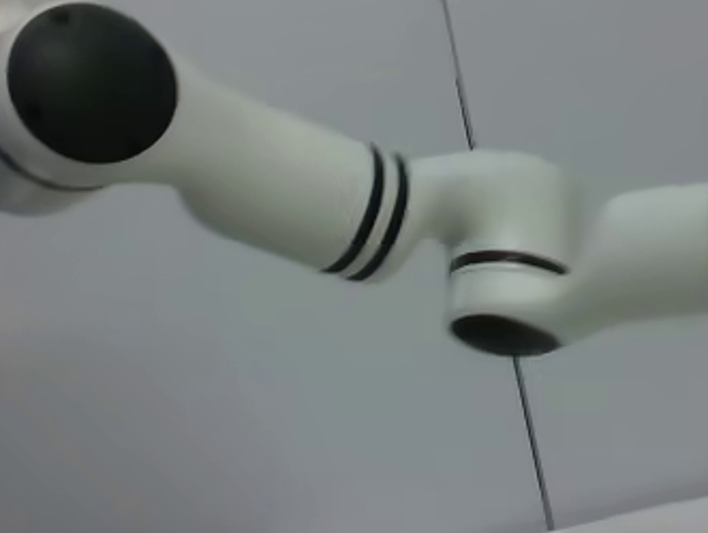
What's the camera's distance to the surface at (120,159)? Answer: I'd estimate 48.9 centimeters.
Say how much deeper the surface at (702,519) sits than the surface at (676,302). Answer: Roughly 33.3 centimeters farther from the camera.
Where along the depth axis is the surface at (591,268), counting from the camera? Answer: That's 55.0 centimeters.
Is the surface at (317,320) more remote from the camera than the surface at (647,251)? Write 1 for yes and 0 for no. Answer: 1
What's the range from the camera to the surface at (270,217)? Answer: 53.1 centimeters from the camera.
